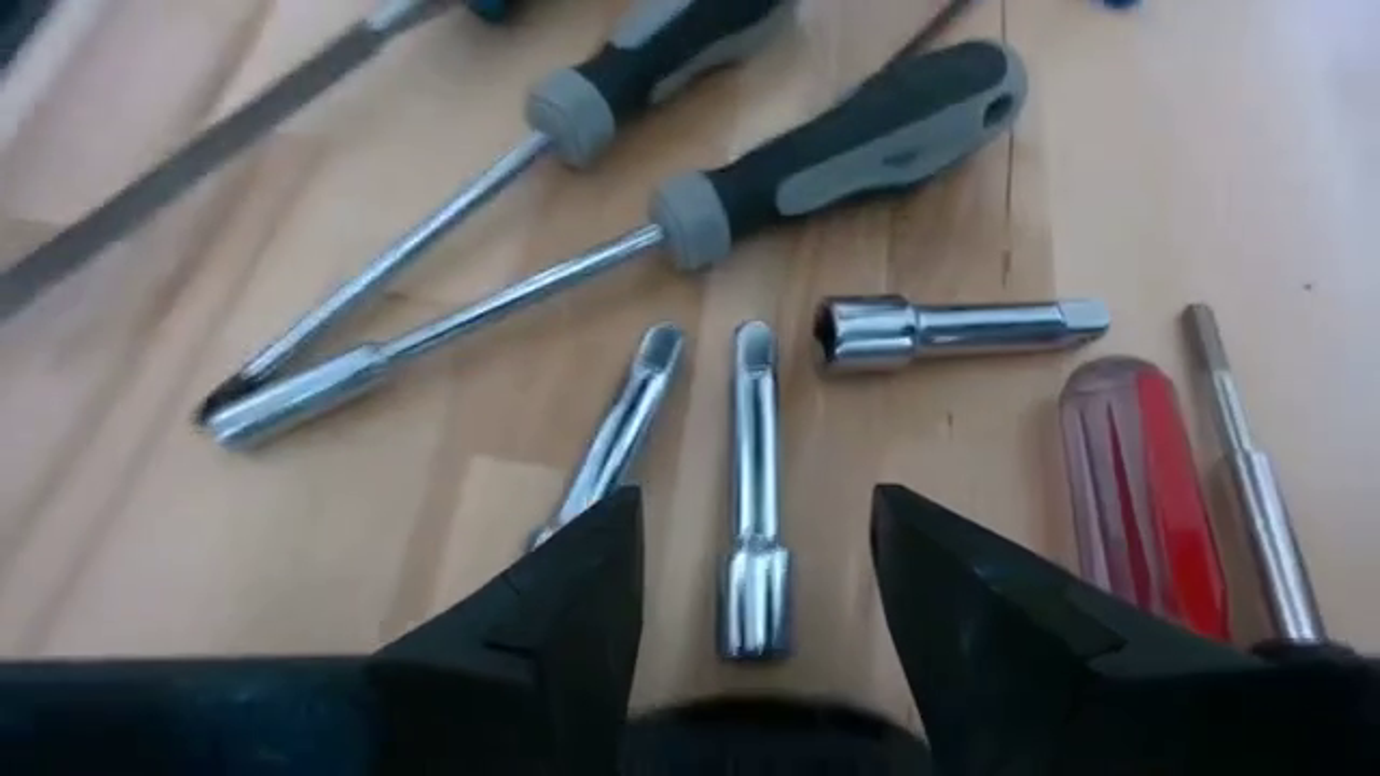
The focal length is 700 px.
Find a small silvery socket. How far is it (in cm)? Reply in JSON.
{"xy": [755, 578], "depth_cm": 12.7}
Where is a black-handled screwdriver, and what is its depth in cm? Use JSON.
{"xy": [928, 111], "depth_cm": 16.2}
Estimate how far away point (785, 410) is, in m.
0.16
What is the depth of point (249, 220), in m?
0.16
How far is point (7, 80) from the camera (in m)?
0.17
